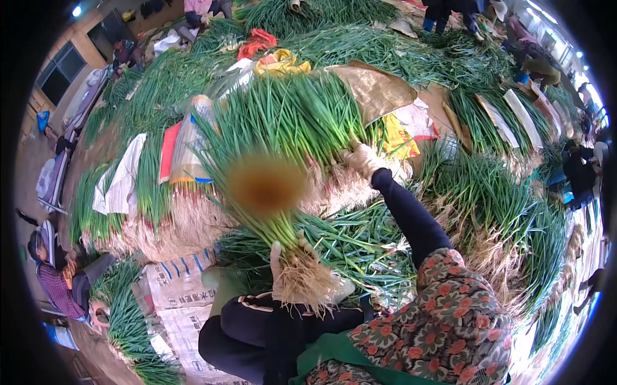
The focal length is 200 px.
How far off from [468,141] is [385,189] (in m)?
0.931

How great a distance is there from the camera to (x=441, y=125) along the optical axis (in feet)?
3.231

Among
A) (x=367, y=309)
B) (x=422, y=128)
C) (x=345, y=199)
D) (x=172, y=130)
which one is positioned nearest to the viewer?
(x=367, y=309)

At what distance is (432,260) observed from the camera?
262 mm

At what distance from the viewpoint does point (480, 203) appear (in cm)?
57.7

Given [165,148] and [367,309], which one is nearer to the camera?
[367,309]

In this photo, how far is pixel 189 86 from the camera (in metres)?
1.130

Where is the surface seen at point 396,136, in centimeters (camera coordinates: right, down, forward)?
(33.8, -23.5, 75.1)

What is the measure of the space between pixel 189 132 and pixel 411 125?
107.9 centimetres

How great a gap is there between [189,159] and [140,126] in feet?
3.954

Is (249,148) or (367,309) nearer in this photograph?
(367,309)

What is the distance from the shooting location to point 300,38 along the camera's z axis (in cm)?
132.7

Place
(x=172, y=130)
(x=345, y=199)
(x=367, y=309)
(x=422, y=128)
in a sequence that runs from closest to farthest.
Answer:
(x=367, y=309), (x=345, y=199), (x=172, y=130), (x=422, y=128)

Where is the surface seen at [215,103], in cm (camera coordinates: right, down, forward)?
(-42.1, -37.9, 69.4)

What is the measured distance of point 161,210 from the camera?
599mm

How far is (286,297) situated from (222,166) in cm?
49.0

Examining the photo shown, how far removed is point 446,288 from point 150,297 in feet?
4.061

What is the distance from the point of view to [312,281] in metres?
0.321

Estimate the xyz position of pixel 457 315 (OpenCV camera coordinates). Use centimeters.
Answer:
(14.1, 12.1, 12.8)

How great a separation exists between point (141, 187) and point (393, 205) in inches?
37.13

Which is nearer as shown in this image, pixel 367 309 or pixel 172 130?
pixel 367 309

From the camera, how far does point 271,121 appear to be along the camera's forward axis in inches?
24.36

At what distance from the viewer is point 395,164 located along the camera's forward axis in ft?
2.275
